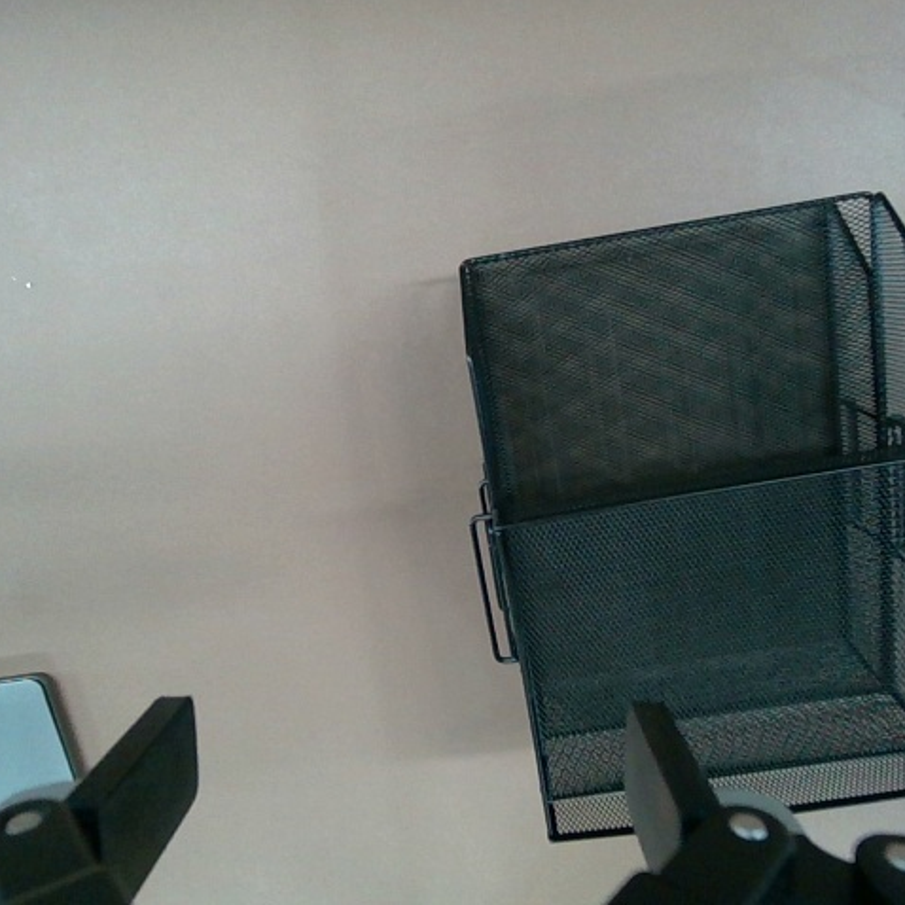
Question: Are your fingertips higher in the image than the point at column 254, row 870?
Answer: Yes.

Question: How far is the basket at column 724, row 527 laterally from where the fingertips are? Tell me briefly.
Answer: Looks like 201 millimeters right.

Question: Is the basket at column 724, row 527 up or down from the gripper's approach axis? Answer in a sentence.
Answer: Move the gripper down.

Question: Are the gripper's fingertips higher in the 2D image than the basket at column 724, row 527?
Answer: No.

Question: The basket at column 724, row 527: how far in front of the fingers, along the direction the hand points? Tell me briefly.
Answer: 364 millimeters from the fingertips.

